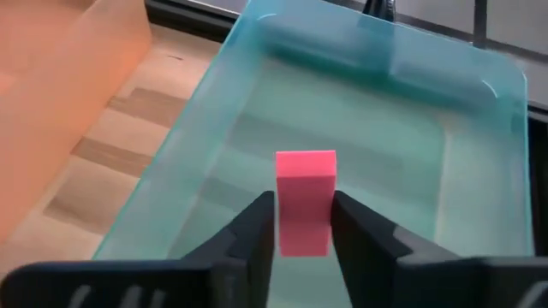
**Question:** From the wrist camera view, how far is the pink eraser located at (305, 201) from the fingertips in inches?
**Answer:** Approximately 0.4 in.

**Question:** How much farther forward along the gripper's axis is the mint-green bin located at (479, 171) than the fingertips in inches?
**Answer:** Approximately 3.6 in.

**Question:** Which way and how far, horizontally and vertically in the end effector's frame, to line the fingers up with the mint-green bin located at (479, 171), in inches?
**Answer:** Right by 5.4 in, down by 1.1 in.

